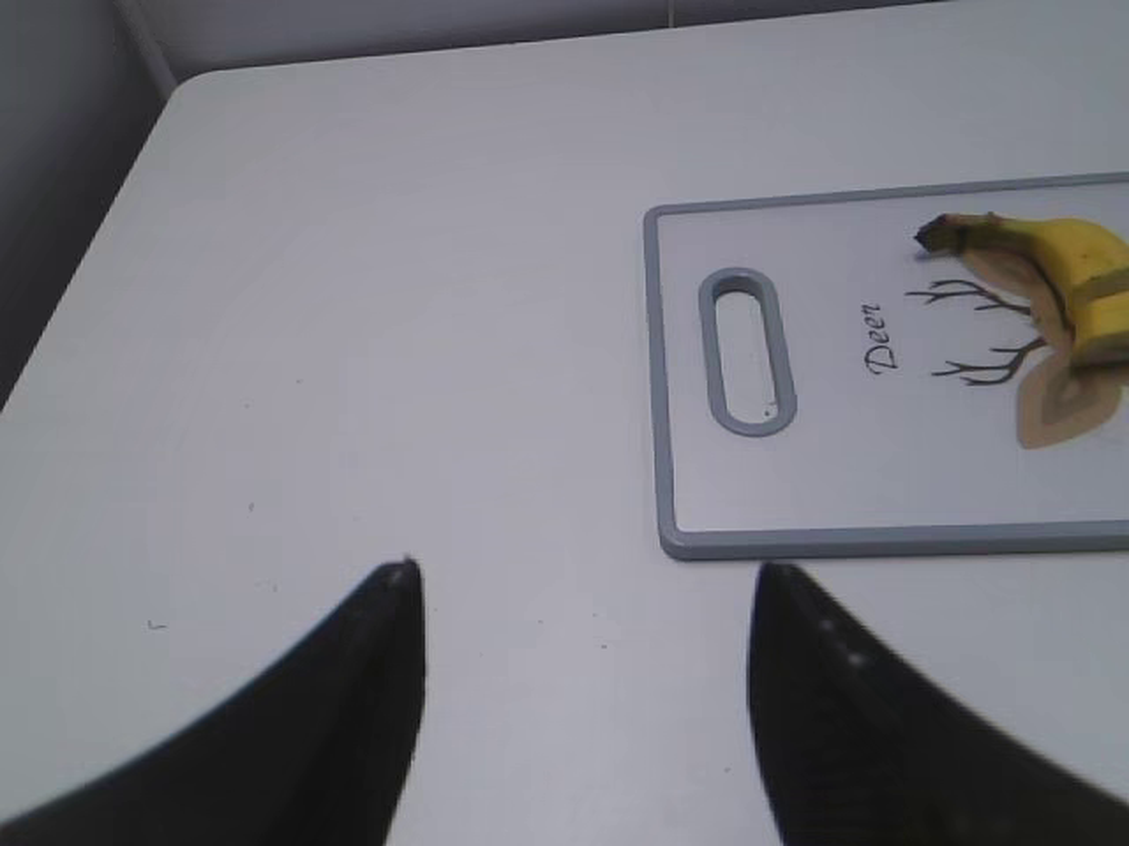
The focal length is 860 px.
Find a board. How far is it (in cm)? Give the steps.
Position in the image: (872, 441)
Endpoints: (651, 374), (1057, 363)
Size in the image = sqrt((1057 - 651)**2 + (374 - 363)**2) = 406 px
Real size ~ 18.8 cm
Distance from the camera = focal length * real size / size in the image = 860 * 18.8 / 406 = 39.8 cm
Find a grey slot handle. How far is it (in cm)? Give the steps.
Position in the image: (734, 281)
Endpoints: (706, 359), (786, 344)
Size in the image = sqrt((786 - 706)**2 + (359 - 344)**2) = 81 px
Real size ~ 4.0 cm
Distance from the camera = focal length * real size / size in the image = 860 * 4.0 / 81 = 42.5 cm
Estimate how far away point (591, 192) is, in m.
0.534
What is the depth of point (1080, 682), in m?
0.321
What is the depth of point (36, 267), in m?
0.612
